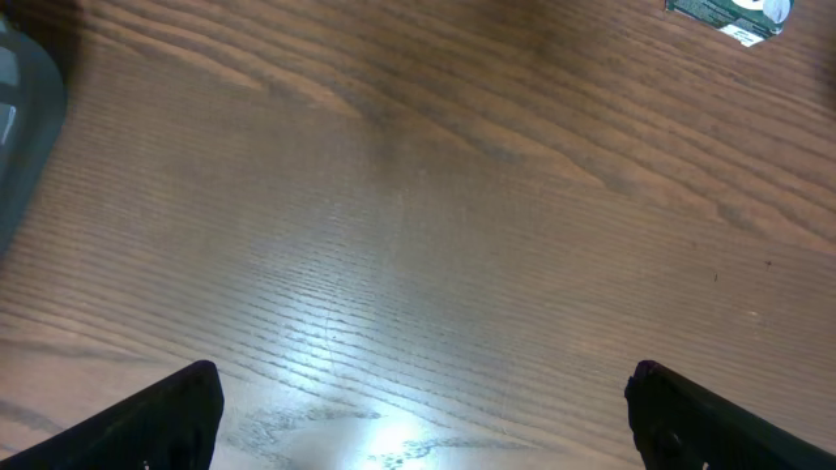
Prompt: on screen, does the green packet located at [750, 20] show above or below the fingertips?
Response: above

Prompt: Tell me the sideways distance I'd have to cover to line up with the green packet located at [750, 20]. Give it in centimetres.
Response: 19.5 to the right

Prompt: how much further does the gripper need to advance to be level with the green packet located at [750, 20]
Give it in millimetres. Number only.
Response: 209

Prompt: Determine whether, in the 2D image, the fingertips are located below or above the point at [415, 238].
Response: below

